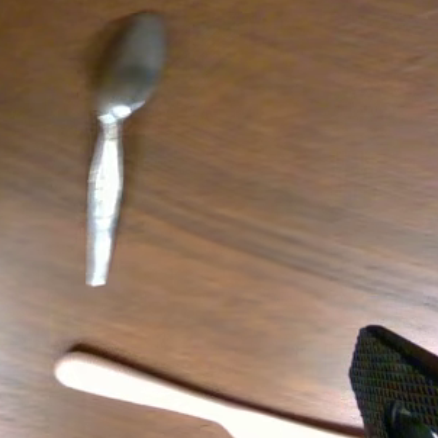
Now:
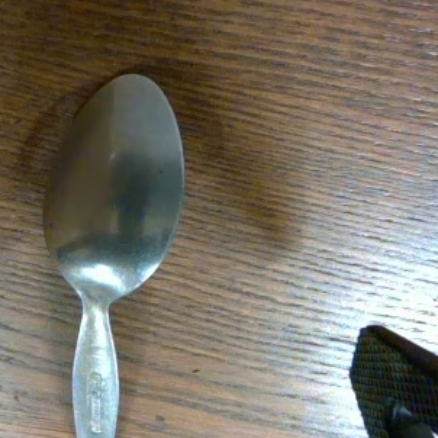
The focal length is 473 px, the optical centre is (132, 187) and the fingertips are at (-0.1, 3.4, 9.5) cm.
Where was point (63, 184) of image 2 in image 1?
[104, 68]
